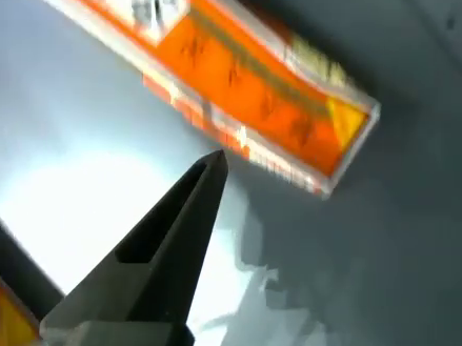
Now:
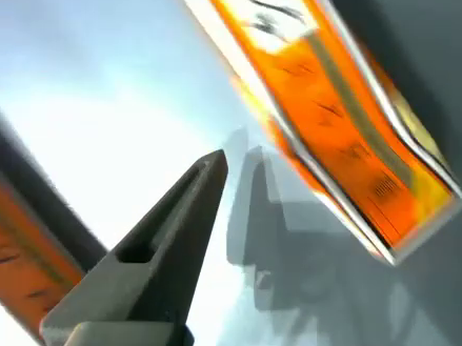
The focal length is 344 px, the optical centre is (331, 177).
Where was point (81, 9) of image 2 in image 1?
[17, 45]
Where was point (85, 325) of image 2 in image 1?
on the gripper
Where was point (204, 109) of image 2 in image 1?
[138, 132]
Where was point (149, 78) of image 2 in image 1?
[84, 105]
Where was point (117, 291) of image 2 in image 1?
on the gripper
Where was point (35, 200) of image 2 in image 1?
out of view
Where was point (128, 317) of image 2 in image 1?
on the gripper
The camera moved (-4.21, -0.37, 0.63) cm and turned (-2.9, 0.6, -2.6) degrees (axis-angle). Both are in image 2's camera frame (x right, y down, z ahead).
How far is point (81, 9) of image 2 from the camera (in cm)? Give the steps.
In image 1: (17, 45)
Lens distortion: small
With the camera's turn undone = (17, 45) rotated by (2.9, -0.6, 2.6) degrees = (10, 8)
Parallax in x = 10 - 81 = -71 px
Pixels from centre = 10 - 331 = -321 px
Depth = (focal length * move right - pixels from centre * move ahead) / parallax = (344 * (-4.21) - (-321) * 0.63) / (-71) = (-1448.24 - (-202.23)) / (-71) = -1246.01 / (-71) = 17.5 cm
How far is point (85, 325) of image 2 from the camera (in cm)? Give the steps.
In image 1: it moves with the camera, so can't triangulate
Depth by eye: about 6.2 cm
